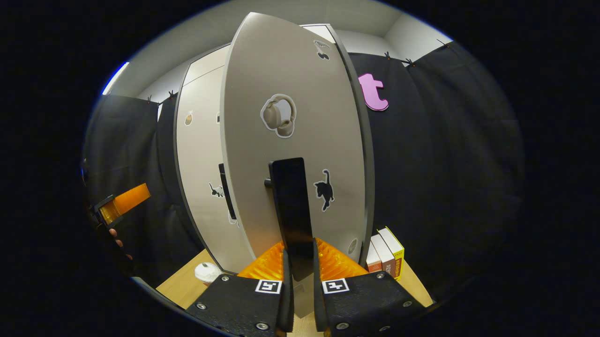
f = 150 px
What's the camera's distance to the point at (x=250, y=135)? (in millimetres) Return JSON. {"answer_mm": 116}
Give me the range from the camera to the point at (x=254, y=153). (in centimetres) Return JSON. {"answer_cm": 12.0}
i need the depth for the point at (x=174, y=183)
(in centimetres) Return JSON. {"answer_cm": 63.1}
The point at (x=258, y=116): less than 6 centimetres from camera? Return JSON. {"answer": false}
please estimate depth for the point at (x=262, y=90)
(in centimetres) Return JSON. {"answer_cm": 11.8}
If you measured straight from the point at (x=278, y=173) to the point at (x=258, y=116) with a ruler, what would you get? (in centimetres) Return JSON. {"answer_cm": 6.0}
